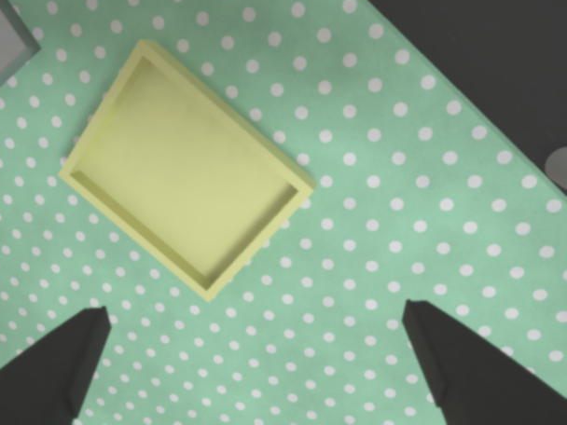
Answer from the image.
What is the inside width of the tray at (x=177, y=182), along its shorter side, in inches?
3
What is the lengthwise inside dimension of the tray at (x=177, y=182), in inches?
3
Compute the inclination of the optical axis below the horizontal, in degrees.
68
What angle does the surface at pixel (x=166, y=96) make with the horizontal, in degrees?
0
